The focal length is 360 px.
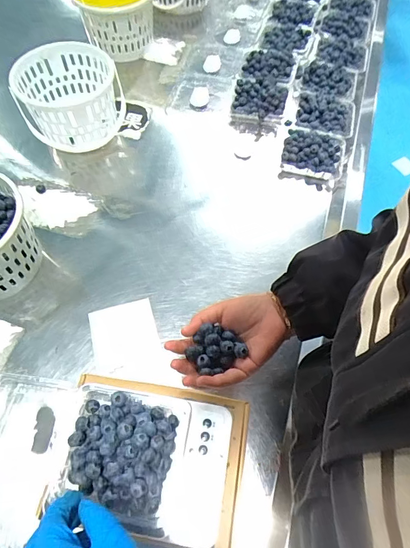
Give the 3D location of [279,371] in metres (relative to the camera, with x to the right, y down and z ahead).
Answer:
(0.105, 0.138, 0.507)

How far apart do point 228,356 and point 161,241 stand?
28.1cm

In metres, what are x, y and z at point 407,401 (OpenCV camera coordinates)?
(0.080, 0.051, 0.142)

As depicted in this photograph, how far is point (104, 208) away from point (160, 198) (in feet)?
0.337

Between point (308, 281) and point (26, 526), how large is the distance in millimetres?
447

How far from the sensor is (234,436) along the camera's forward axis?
0.427 m

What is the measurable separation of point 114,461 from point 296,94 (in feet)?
2.525

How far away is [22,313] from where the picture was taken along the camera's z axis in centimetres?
55.7

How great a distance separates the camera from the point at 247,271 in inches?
22.93

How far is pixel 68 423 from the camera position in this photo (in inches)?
19.29

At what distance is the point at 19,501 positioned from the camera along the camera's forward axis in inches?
17.80

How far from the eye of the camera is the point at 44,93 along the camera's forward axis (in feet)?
2.524

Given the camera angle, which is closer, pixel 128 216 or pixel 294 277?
pixel 294 277

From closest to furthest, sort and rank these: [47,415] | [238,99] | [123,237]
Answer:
[47,415], [123,237], [238,99]

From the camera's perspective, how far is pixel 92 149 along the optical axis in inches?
29.73

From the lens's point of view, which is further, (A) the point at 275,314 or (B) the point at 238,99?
(B) the point at 238,99

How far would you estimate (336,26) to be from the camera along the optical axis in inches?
34.98

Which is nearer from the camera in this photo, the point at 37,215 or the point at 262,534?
the point at 262,534

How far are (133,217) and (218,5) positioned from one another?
2.913ft

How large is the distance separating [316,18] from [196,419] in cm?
97.1

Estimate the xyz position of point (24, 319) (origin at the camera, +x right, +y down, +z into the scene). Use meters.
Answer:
(-0.276, 0.070, 0.550)

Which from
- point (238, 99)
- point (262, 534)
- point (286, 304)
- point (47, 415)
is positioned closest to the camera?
point (286, 304)

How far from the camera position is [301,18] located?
87.8 centimetres
